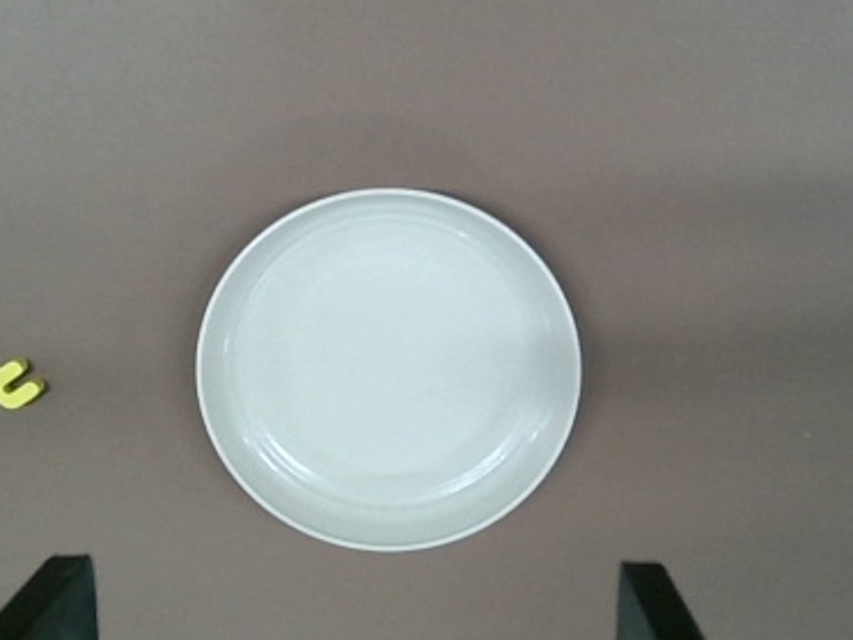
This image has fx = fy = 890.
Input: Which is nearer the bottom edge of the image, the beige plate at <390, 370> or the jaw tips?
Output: The jaw tips
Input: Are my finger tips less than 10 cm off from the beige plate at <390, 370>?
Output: No
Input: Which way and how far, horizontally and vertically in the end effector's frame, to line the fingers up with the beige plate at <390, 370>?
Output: Left: 0.4 cm, then down: 3.7 cm
